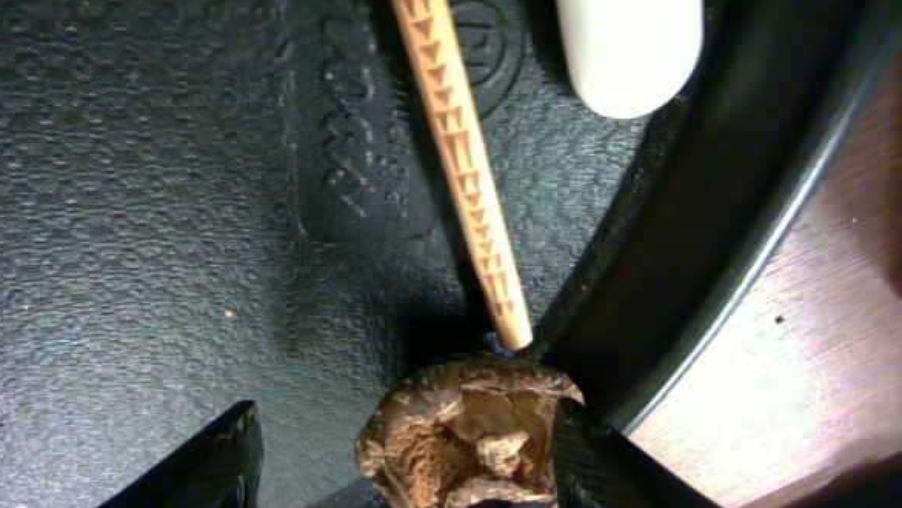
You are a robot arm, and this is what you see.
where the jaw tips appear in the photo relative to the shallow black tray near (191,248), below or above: Below.
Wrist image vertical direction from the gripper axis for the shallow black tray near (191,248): Up.
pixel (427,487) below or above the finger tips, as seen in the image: Below.
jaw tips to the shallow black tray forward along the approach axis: 1.1 cm.
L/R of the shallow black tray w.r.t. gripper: Left.
